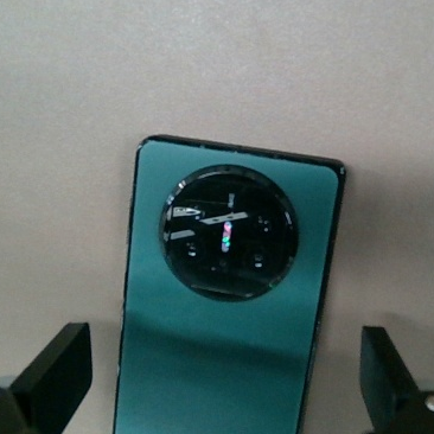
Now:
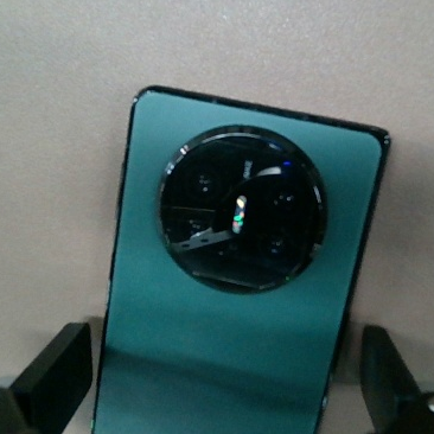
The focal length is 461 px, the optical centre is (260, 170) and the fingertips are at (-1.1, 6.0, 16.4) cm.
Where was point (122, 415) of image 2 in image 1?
[144, 383]
